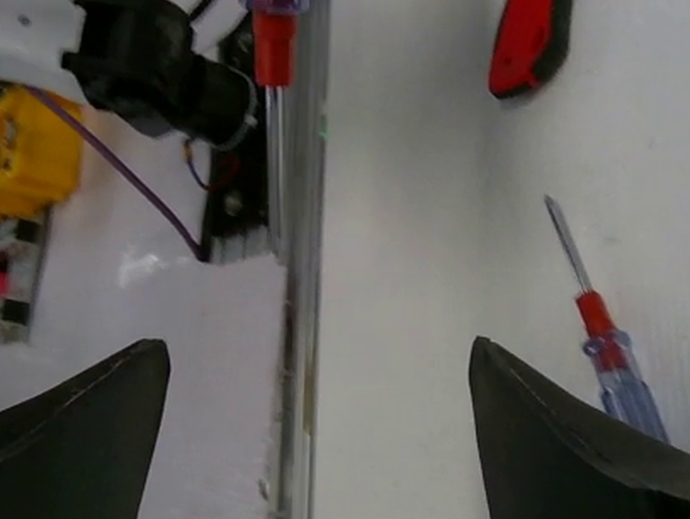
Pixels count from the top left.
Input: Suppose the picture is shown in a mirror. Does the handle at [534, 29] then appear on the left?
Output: Yes.
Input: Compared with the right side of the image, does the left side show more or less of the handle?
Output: Less.
